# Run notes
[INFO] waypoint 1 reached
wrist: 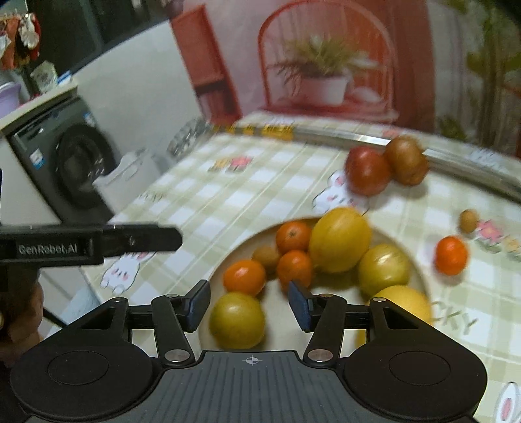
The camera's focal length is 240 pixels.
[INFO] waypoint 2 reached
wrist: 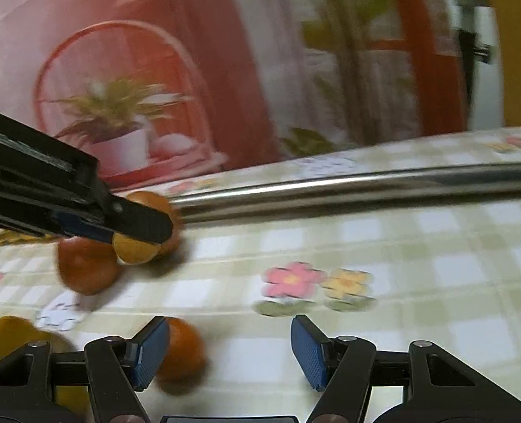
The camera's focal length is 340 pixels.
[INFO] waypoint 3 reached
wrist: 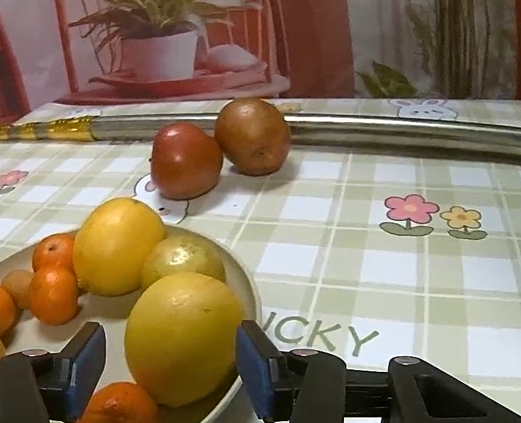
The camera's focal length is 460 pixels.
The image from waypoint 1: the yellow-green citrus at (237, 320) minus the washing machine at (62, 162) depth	-76.1cm
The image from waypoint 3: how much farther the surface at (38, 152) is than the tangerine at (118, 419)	36.2cm
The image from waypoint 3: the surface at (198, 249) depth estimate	24.9cm
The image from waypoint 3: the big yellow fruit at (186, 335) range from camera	18.3cm
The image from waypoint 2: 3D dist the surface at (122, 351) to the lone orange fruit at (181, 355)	8.1cm
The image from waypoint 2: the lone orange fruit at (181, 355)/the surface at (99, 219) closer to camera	the surface at (99, 219)
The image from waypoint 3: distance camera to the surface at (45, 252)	27.3cm
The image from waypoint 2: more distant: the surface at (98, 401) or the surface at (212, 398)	the surface at (212, 398)
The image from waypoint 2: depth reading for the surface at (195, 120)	66.0cm
